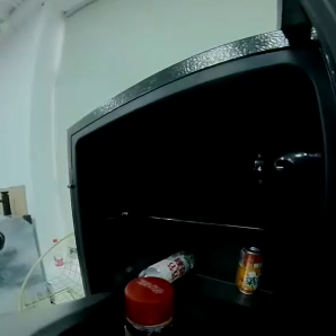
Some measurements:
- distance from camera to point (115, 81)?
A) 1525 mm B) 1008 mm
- B) 1008 mm
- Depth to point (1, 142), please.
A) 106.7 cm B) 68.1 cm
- A) 106.7 cm
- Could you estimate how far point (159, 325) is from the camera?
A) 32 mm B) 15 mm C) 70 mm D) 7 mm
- C) 70 mm
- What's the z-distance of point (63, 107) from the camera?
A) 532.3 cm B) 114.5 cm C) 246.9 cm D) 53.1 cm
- B) 114.5 cm
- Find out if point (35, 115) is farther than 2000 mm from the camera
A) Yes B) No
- B) No
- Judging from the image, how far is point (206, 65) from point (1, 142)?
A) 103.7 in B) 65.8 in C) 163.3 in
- B) 65.8 in
